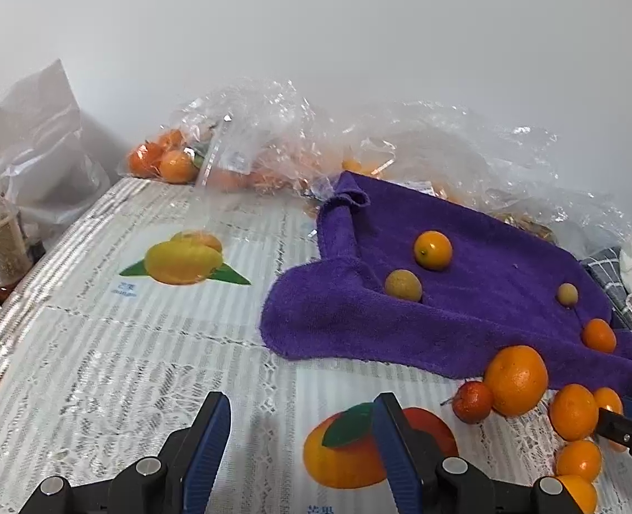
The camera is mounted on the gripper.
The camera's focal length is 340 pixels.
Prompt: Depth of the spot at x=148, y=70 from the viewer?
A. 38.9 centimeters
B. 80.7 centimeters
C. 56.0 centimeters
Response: A

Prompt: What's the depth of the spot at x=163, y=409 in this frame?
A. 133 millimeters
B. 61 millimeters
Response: A

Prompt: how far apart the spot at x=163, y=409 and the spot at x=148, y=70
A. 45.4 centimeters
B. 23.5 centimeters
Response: A

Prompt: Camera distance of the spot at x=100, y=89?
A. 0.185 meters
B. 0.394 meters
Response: B

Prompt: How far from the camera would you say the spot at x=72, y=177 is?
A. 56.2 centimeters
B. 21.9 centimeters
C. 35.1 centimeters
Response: C

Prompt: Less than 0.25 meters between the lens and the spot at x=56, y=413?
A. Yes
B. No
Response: A

